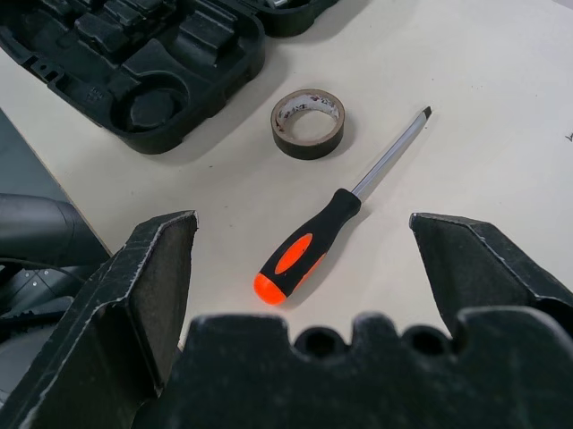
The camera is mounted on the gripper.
> I'd like to know which is nearer the camera: the slim orange tester screwdriver located at x=301, y=254 or the tape roll located at x=317, y=100.
slim orange tester screwdriver
> How wide is the tape roll located at x=317, y=100, for grasping purposes in inches? Number only.
1.9
> How long would a straight line from the tape roll located at x=317, y=100 to the slim orange tester screwdriver located at x=301, y=254 be in inches? Number only.
4.7
